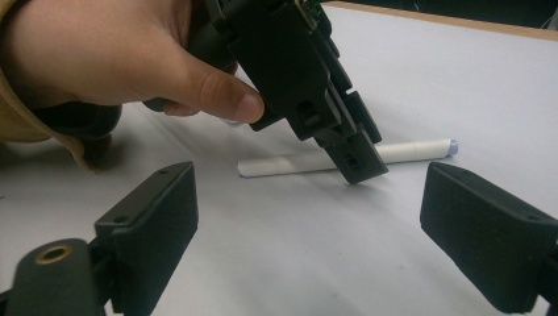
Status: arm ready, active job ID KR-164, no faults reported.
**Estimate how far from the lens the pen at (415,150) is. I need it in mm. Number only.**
186

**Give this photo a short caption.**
Hand holding a black device over a white pen

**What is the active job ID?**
KR-164

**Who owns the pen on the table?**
I can't tell from the photo who owns the pen.

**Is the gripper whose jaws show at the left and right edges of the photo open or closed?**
Open

